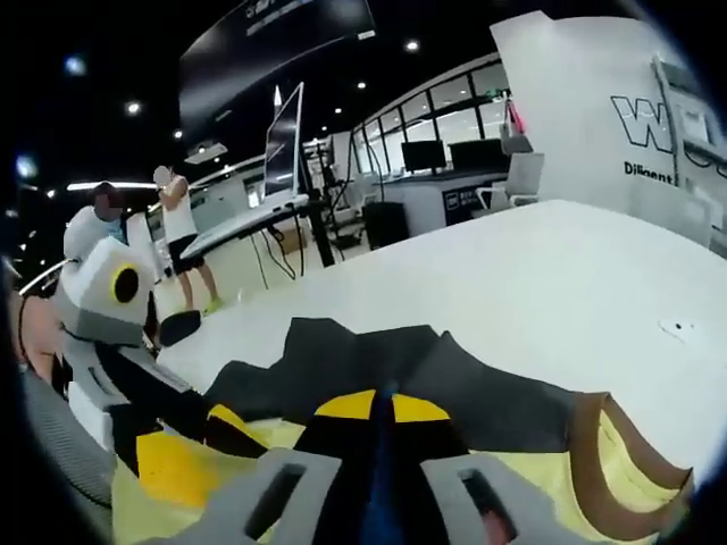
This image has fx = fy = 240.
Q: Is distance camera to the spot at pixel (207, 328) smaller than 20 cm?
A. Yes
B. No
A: B
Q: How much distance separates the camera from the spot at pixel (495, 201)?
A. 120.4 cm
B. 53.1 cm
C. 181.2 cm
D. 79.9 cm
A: C
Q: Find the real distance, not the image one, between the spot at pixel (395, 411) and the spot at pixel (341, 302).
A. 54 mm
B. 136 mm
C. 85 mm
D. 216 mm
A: D
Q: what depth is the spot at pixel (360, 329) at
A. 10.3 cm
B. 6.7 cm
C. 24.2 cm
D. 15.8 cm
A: C
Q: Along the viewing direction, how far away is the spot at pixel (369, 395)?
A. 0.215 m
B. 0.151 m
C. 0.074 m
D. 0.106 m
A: D
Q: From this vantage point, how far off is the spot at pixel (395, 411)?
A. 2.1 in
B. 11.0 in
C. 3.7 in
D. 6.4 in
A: C
